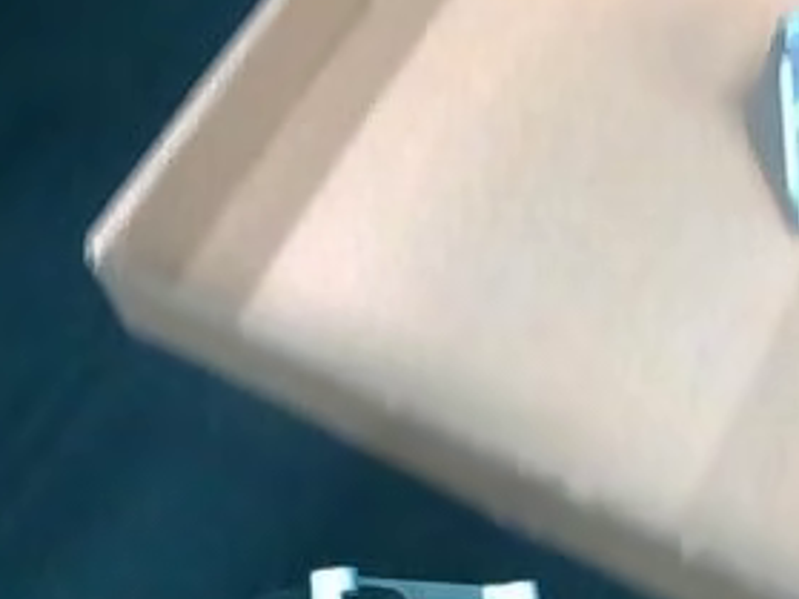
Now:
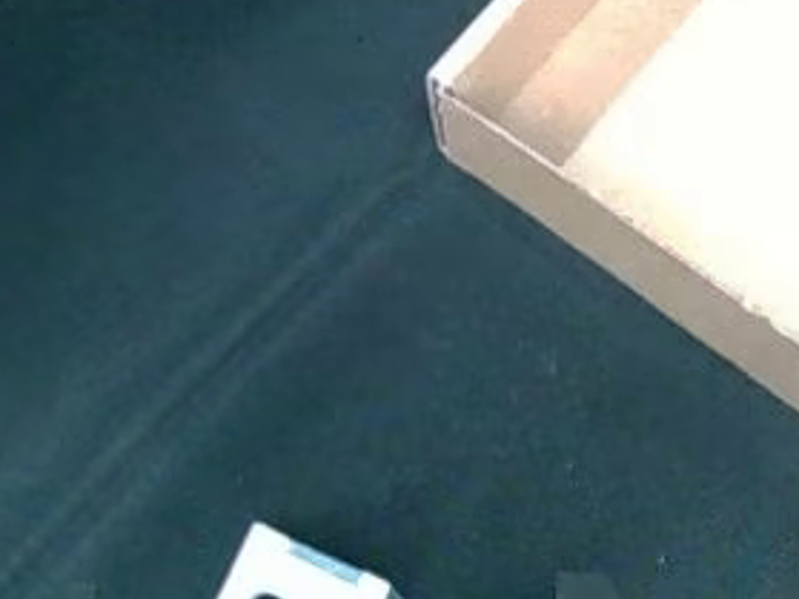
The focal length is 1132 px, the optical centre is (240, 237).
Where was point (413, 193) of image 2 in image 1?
[107, 369]
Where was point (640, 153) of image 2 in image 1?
[307, 295]
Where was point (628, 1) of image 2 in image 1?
[280, 165]
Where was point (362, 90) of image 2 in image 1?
[49, 280]
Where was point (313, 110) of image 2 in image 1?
[5, 306]
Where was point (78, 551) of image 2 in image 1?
out of view
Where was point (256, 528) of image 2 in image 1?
out of view
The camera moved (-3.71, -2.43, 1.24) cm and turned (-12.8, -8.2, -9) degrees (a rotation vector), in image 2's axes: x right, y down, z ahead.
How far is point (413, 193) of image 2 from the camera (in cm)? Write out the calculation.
In image 1: (107, 369)
Lens distortion: small
With the camera's turn undone = (107, 369) rotated by (12.8, 8.2, 9) degrees = (271, 106)
Shift in x = 271 - 413 = -142 px
Pixels from centre = 271 - 240 = 31 px
Depth = (focal length · move right - pixels from centre · move ahead) / shift = (1132 · (-3.71) - 31 · 1.24) / (-142) = (-4199.72 - 38.44) / (-142) = -4238.16 / (-142) = 29.8 cm
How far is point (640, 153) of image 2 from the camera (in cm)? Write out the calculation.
In image 1: (307, 295)
Lens distortion: small
With the camera's turn undone = (307, 295) rotated by (12.8, 8.2, 9) degrees = (484, 63)
Shift in x = 484 - 640 = -156 px
Pixels from centre = 484 - 240 = 244 px
Depth = (focal length · move right - pixels from centre · move ahead) / shift = (1132 · (-3.71) - 244 · 1.24) / (-156) = (-4199.72 - 302.56) / (-156) = -4502.28 / (-156) = 28.9 cm
